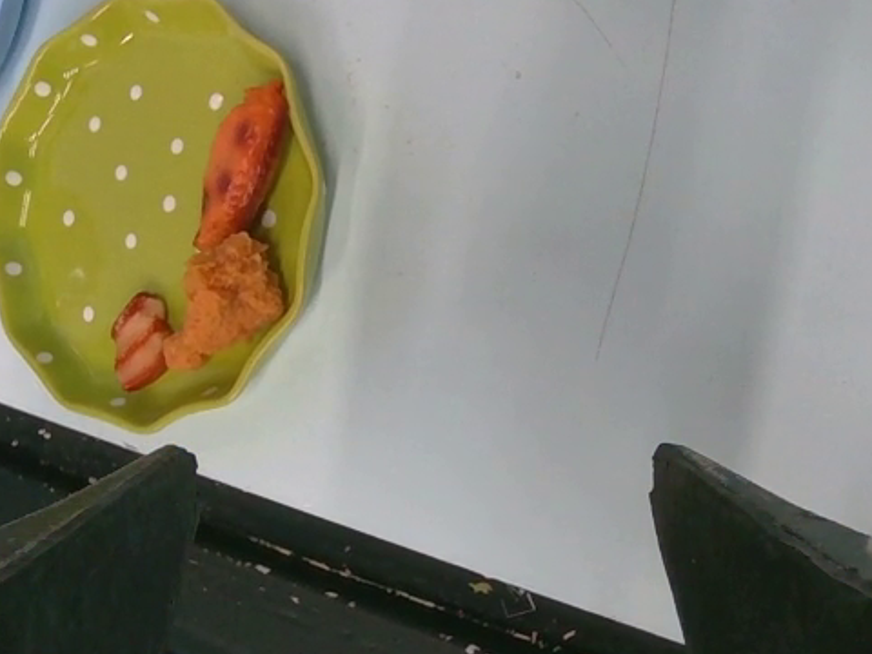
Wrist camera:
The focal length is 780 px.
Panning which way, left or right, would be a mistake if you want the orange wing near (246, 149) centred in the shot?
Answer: right
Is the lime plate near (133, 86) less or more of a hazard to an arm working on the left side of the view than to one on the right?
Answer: more
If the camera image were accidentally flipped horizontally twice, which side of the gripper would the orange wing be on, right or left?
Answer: left
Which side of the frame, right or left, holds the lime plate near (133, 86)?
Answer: left
